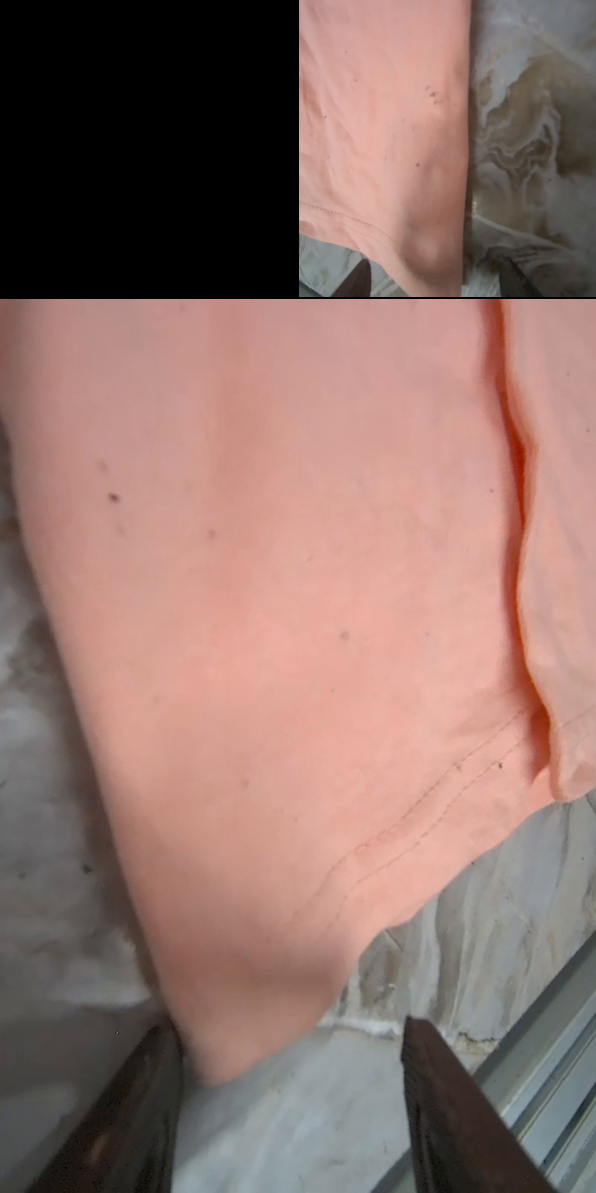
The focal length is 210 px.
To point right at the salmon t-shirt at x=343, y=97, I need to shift 5.1 centimetres to the left and 6.0 centimetres up.
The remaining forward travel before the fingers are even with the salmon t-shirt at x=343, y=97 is 5.8 centimetres.
